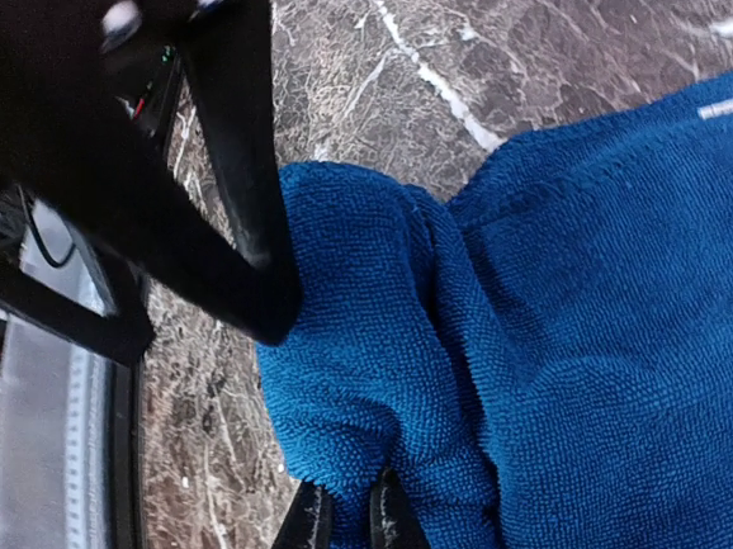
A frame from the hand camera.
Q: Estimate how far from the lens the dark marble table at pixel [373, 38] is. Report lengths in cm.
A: Approx. 19.0 cm.
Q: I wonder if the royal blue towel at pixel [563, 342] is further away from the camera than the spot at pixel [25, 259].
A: No.
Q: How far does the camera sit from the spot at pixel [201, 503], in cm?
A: Approx. 16.2 cm.
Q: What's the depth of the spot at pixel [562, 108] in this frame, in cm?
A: Approx. 12.4 cm.
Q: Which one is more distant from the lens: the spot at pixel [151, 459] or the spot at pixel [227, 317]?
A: The spot at pixel [151, 459].
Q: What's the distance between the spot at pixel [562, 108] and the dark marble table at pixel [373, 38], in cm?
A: Approx. 10.8 cm.
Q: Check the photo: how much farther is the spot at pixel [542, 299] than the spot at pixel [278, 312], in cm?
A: Approx. 2.3 cm.
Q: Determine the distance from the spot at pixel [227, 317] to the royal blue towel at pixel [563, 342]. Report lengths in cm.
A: Approx. 7.6 cm.
